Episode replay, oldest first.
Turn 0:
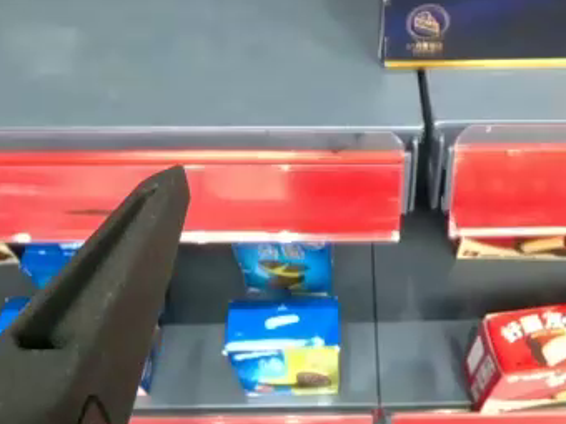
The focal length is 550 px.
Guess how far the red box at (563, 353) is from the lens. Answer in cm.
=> Depth: 46.4 cm.
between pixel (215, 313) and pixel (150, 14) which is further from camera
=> That's pixel (215, 313).
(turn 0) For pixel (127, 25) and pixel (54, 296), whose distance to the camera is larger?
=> Pixel (127, 25) is further.
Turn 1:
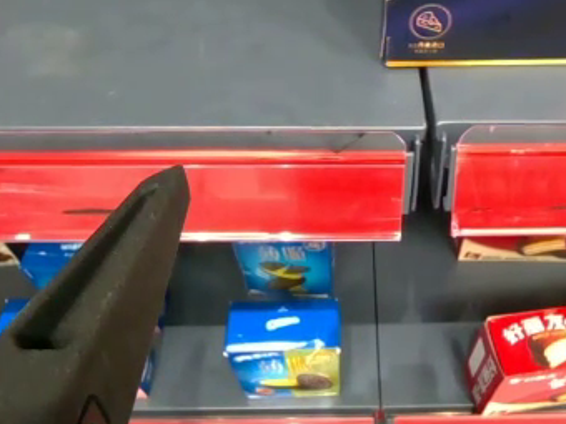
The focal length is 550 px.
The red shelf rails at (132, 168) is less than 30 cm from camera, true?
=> Yes
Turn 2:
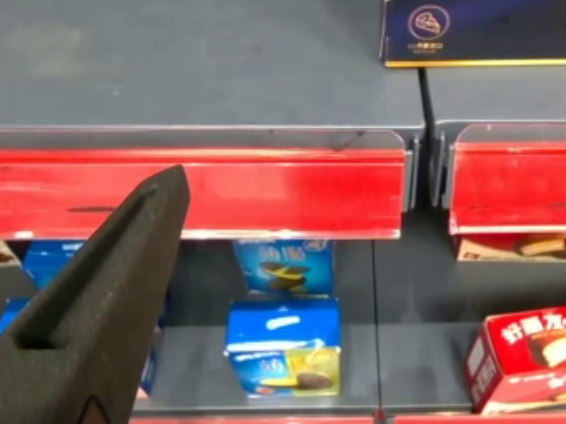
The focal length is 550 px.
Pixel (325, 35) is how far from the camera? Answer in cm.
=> 25.0 cm, roughly.
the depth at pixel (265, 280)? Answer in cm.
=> Pixel (265, 280) sits about 57.2 cm away.
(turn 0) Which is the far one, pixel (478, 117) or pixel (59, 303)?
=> Pixel (478, 117) is further.
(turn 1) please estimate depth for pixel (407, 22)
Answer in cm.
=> Looks like 20.8 cm.
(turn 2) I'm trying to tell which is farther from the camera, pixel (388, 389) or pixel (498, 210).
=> Pixel (388, 389), I'd say.
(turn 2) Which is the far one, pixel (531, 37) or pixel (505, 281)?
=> Looks like pixel (505, 281).
